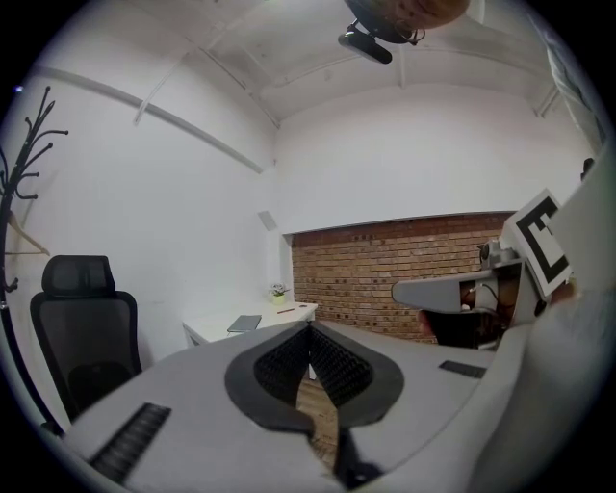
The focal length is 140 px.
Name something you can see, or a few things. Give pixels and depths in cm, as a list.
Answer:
- pen (286, 310): 105.8 cm
- white desk (218, 328): 69.3 cm
- grey notebook (245, 323): 79.4 cm
- small potted plant (277, 293): 125.5 cm

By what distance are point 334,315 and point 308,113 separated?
8.693 ft

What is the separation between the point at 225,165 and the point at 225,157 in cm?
8.9

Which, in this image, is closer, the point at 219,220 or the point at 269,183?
the point at 219,220

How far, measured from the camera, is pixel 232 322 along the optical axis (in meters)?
0.80

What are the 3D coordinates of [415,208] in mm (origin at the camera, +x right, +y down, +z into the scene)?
(904, -322, 1068)

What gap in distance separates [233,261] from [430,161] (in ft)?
6.71

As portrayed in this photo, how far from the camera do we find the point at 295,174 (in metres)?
1.60

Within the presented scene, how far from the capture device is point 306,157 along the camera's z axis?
61.35 inches

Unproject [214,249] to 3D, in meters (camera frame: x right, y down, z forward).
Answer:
(-0.778, 0.033, 1.052)

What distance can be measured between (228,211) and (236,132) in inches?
34.23

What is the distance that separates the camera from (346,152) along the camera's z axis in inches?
53.40

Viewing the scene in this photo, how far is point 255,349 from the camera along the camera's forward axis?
63mm

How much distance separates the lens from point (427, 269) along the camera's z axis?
3.630 feet

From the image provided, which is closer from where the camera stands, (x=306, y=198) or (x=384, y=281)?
(x=384, y=281)

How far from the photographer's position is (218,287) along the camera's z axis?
3.431 feet

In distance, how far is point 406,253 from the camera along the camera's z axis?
1.21m
